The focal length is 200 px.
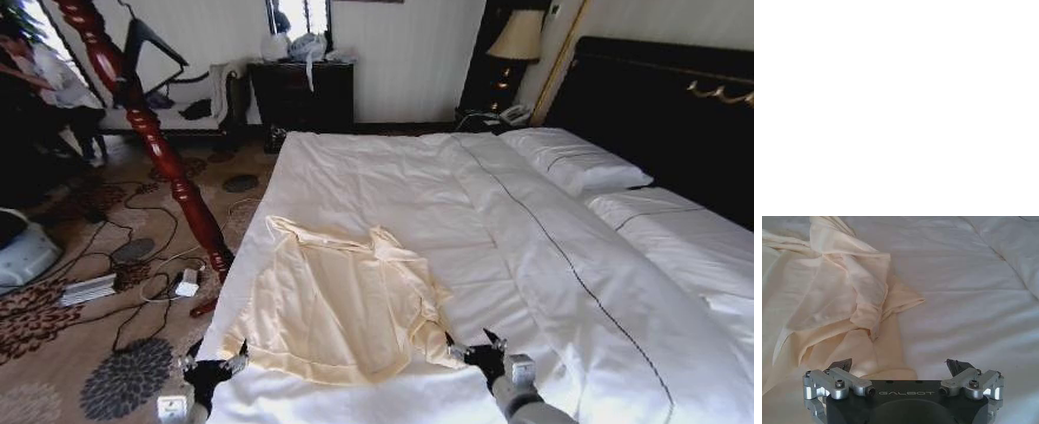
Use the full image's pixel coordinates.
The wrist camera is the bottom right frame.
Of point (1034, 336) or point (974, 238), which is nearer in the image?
point (1034, 336)

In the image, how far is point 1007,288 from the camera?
0.443 metres

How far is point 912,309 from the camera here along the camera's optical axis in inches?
14.31

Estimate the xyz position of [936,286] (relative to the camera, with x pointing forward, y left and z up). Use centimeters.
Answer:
(43.5, -7.6, 7.2)

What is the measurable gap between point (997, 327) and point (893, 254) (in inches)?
13.71

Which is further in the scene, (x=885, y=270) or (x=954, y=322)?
(x=885, y=270)

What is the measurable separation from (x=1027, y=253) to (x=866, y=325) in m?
0.460

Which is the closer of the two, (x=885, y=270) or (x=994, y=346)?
(x=994, y=346)

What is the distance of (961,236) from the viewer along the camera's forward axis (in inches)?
28.09

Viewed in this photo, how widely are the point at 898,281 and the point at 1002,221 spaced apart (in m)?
0.596

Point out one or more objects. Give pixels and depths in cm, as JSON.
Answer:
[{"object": "folded sleeve", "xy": [872, 294], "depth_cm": 33.0}]

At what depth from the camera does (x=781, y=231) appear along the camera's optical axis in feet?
2.081

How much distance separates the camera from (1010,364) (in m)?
0.285

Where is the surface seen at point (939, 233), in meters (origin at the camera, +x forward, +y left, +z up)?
(0.726, -0.141, 0.312)

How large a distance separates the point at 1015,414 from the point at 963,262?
1.332 feet

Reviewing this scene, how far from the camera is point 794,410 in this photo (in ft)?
0.716

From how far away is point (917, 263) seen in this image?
1.707 ft

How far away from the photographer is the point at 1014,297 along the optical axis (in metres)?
0.418
